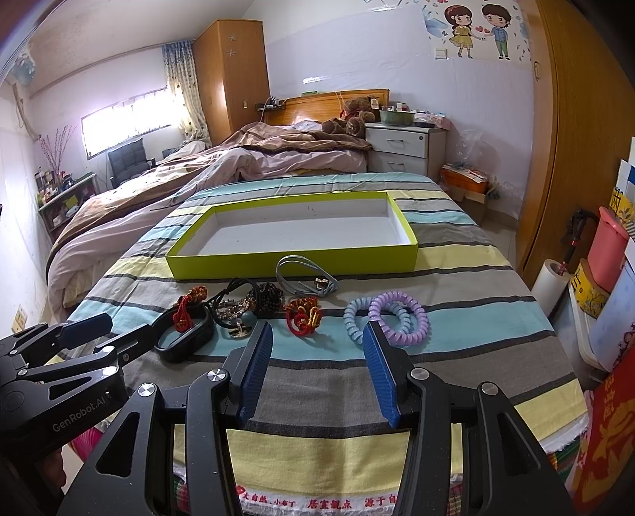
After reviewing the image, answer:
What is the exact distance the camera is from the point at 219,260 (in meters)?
0.243

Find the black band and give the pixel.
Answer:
[183, 339]

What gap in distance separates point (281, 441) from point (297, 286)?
0.149m

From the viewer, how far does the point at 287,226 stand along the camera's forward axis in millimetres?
346

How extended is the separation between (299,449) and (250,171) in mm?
1044

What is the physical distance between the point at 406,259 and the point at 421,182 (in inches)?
13.06

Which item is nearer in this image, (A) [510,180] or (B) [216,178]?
(B) [216,178]

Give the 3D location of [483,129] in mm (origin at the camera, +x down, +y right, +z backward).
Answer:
(-896, 1099, -1134)

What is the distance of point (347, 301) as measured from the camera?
219 mm

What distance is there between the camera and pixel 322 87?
71.91 inches

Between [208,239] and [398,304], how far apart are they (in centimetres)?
28.4

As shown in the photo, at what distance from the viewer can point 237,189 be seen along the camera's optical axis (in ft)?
1.775

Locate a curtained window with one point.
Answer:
(127, 118)

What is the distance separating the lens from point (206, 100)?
219.0cm

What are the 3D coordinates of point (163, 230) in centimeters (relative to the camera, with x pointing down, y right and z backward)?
(-7.0, -29.1, -39.8)

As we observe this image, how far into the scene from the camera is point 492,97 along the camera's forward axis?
96.4cm

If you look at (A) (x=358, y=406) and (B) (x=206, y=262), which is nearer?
(A) (x=358, y=406)

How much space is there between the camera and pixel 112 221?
630 millimetres

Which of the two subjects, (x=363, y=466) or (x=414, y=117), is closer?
(x=363, y=466)
